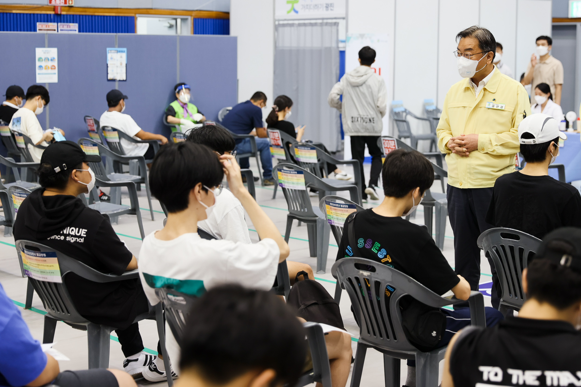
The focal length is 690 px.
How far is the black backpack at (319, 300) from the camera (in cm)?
269.5
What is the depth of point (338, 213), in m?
4.09
